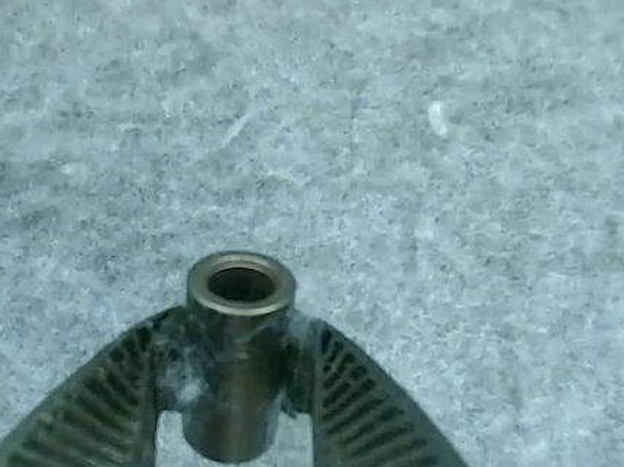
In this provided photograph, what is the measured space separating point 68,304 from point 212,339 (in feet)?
0.28

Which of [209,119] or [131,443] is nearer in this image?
[131,443]

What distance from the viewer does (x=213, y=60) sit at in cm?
17.5

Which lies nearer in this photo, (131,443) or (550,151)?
(131,443)

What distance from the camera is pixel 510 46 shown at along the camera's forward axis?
176mm

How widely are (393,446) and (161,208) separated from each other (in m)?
0.10

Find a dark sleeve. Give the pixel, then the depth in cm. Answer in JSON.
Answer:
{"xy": [232, 409], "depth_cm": 10.5}

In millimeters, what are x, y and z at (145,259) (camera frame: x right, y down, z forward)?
(-44, 7, 171)

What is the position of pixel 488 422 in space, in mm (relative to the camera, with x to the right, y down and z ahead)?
(44, 47, 169)

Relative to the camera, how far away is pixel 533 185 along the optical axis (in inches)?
6.83

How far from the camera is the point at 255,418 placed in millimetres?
107

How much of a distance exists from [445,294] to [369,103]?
54 mm

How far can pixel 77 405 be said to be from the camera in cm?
9.1

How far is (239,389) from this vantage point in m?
0.10

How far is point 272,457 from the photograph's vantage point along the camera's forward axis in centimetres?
16.8

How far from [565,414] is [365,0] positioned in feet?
0.39

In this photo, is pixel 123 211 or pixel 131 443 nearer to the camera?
pixel 131 443

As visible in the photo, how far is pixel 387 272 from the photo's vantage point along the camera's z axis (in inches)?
6.75
